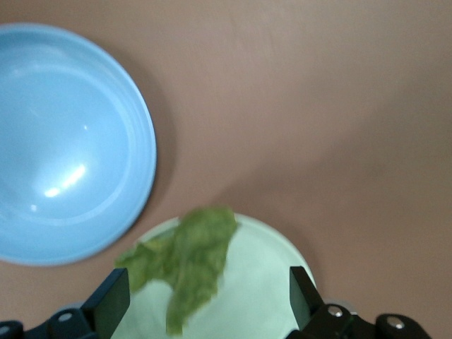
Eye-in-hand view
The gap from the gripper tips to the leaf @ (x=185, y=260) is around 85 mm.
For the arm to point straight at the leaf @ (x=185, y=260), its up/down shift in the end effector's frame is 29 mm down.
